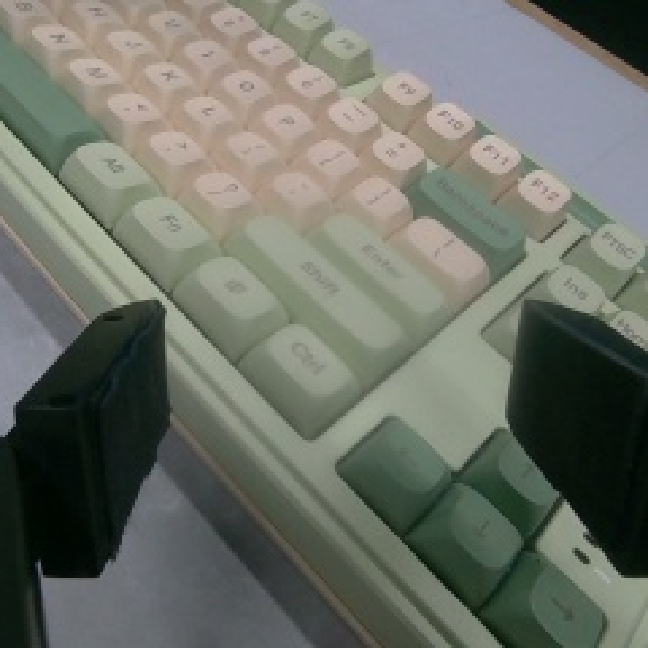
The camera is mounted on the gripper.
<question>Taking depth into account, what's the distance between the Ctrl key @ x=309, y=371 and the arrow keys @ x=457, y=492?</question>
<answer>Approximately 39 millimeters.</answer>
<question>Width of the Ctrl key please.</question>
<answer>Roughly 22 millimeters.</answer>
